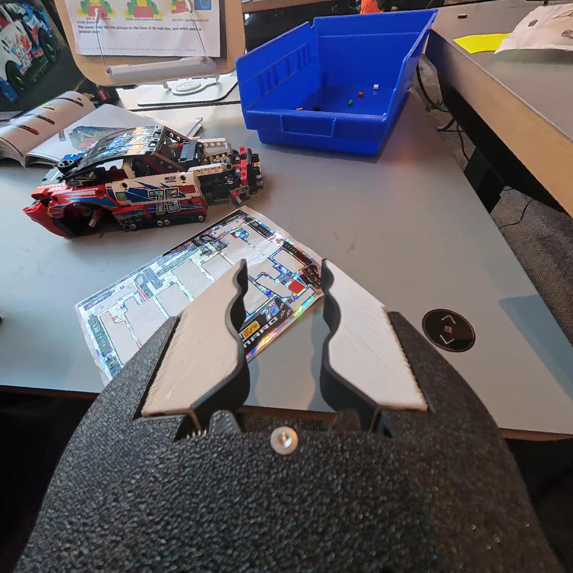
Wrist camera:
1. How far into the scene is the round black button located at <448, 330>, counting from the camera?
Somewhere near 17.9 cm.
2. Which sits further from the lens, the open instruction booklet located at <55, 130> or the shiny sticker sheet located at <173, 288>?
It's the open instruction booklet.
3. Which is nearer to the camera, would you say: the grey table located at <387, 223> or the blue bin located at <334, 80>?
The grey table is closer to the camera.
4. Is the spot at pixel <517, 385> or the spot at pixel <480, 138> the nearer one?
The spot at pixel <517, 385> is in front.
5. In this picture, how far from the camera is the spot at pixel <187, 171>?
27.6 cm, roughly.
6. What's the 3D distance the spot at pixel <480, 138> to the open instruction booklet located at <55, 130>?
69.5 cm or so.
